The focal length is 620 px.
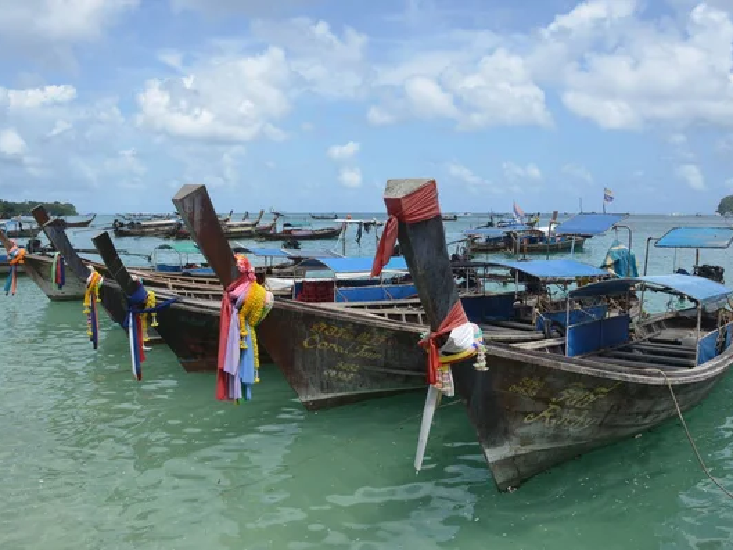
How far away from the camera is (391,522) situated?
6.84 meters

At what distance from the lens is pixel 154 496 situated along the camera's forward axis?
24.4 ft

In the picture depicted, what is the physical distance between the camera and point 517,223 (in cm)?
5302

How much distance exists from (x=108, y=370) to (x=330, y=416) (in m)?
5.81

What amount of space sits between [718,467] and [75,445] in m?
9.04

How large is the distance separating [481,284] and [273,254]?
7.35m

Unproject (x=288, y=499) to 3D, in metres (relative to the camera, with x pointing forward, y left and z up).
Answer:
(7.40, 0.92, -2.66)

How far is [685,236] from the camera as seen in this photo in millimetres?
13858

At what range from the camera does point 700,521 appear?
276 inches

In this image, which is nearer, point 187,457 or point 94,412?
point 187,457

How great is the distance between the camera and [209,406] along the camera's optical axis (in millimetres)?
10711

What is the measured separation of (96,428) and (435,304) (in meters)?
6.46

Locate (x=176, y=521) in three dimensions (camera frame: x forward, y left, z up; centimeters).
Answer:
(688, 209, -272)

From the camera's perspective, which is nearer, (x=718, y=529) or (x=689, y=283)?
(x=718, y=529)

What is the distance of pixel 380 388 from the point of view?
10.4 metres

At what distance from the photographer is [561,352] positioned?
1080cm

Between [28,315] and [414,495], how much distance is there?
1783 centimetres

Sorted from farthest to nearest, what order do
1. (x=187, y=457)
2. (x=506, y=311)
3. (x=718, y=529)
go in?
1. (x=506, y=311)
2. (x=187, y=457)
3. (x=718, y=529)

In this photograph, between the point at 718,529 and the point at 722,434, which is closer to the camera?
the point at 718,529

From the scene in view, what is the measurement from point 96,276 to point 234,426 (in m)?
3.88

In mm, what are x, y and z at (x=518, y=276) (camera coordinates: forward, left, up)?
(14113, -3460, -32)

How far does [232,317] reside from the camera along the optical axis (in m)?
7.47

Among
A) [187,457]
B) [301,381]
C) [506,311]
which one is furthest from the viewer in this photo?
[506,311]
